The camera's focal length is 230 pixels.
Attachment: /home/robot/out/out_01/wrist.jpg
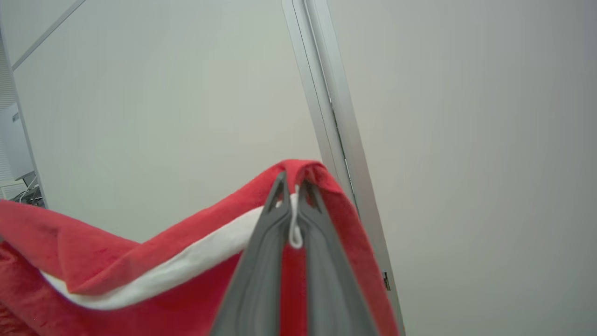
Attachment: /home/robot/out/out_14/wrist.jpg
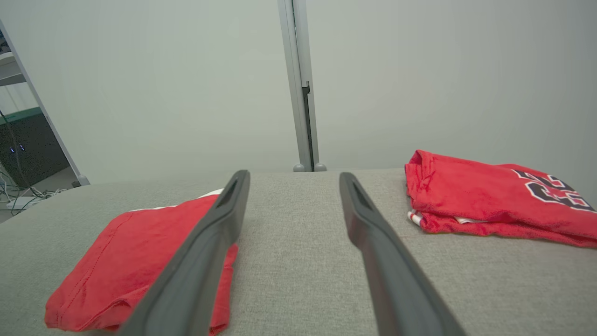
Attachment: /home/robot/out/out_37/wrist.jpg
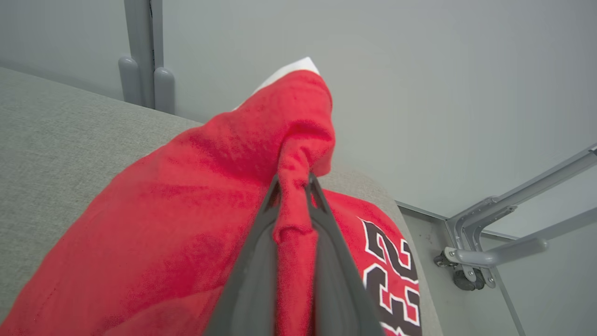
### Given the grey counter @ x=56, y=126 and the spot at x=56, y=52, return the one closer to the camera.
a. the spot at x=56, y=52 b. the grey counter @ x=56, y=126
b.

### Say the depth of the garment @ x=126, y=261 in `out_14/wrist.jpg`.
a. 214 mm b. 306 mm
a.

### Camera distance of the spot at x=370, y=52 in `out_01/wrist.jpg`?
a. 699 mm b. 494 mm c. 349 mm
c.

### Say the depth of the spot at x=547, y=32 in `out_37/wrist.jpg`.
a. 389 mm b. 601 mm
a.

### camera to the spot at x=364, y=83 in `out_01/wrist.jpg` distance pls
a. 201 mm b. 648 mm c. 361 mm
c.

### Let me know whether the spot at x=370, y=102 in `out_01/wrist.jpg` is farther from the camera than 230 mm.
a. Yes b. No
a.

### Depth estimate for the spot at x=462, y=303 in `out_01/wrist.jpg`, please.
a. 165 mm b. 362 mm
b.

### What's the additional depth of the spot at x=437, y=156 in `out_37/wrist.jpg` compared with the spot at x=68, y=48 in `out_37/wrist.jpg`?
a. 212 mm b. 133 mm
a.

